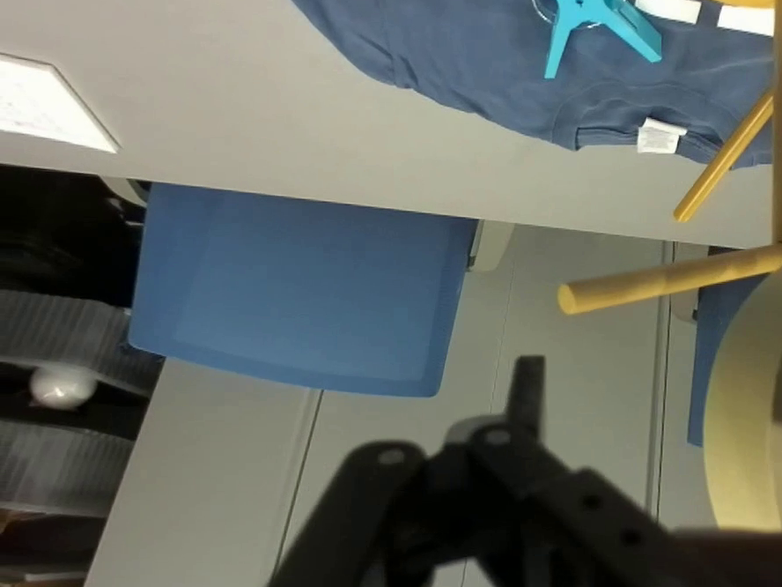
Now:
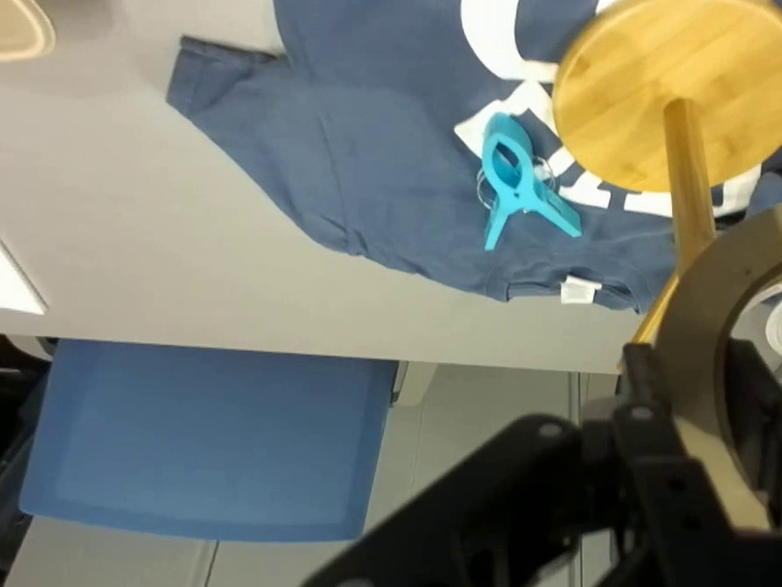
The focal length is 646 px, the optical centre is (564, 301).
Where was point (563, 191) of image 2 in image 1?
[639, 1]
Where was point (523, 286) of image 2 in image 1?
[595, 131]
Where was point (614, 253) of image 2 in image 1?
[703, 89]
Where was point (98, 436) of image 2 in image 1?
[193, 282]
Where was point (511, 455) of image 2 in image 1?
on the gripper
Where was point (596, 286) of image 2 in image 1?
[680, 133]
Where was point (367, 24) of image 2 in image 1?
out of view
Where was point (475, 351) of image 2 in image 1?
[547, 210]
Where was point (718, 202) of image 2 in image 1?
out of view
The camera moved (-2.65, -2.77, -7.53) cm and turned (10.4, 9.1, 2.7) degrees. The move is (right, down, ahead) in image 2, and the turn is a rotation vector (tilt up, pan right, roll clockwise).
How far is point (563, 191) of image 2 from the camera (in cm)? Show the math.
Same point in image 1: (639, 1)
Lens distortion: small
Without the rotation = (639, 1) rotated by (-10.4, -9.1, -2.7) degrees = (524, 134)
Parallax in y = 134 − 191 = -57 px
Pixels from centre = 134 − 301 = -167 px
Depth = (focal length × move down − pixels from centre × move ahead) / parallax = (646 × (-2.77) − (-167) × (-7.53)) / (-57) = (-1789.42 − 1257.51) / (-57) = -3046.93 / (-57) = 53.5 cm
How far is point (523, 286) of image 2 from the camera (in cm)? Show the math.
Same point in image 1: (595, 131)
Lens distortion: small
Without the rotation = (595, 131) rotated by (-10.4, -9.1, -2.7) degrees = (487, 253)
Parallax in x = 487 − 523 = -36 px
Pixels from centre = 487 − 564 = -77 px
Depth = (focal length × move right − pixels from centre × move ahead) / parallax = (646 × (-2.65) − (-77) × (-7.53)) / (-36) = (-1711.9 − 579.81) / (-36) = -2291.71 / (-36) = 63.7 cm
